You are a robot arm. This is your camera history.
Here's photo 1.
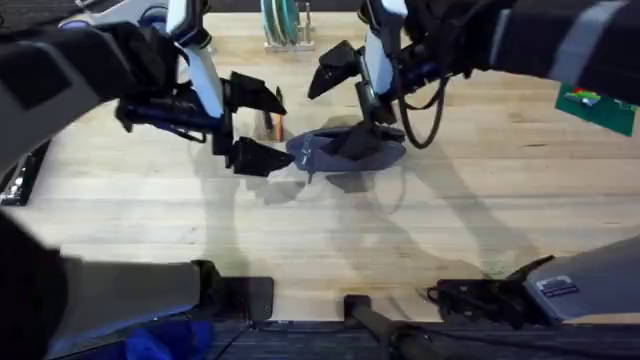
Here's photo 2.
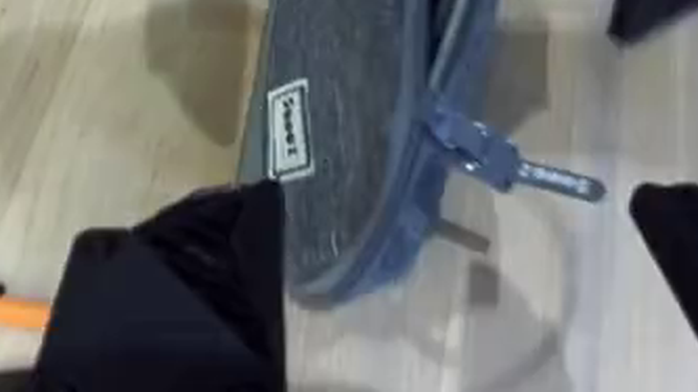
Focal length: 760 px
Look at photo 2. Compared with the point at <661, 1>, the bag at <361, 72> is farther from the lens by 3.4 cm.
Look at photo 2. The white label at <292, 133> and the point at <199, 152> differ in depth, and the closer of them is the white label at <292, 133>.
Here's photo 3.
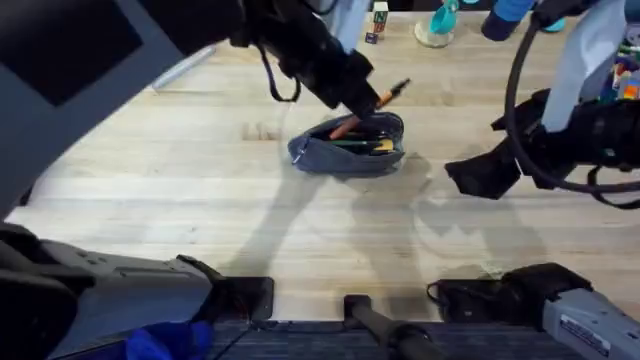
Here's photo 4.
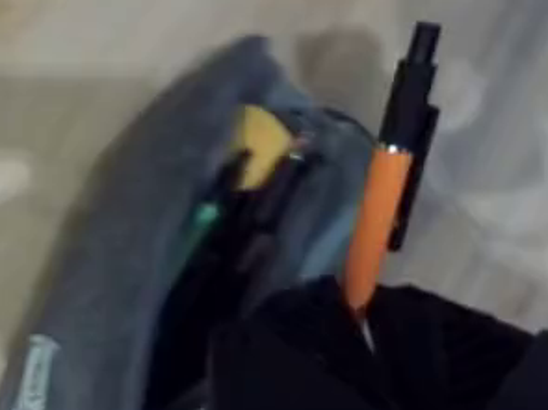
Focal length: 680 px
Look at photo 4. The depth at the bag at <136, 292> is 26.1 cm.
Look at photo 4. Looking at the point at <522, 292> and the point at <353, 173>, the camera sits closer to the point at <353, 173>.
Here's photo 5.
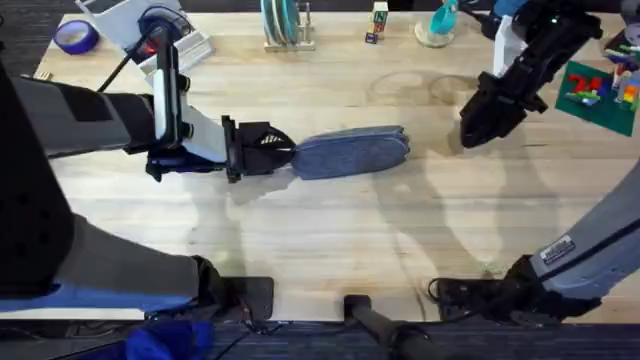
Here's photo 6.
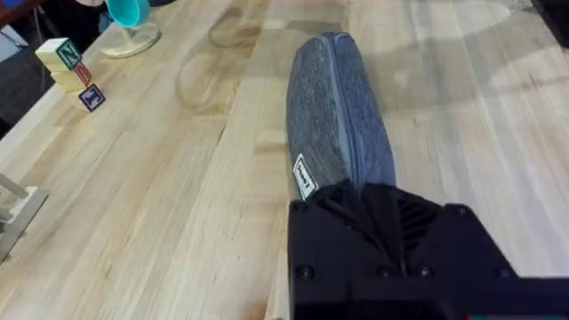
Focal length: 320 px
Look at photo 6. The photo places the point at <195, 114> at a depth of 40.3 cm.
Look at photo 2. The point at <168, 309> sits 12.1 cm from the camera.
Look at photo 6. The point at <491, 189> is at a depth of 27.3 cm.
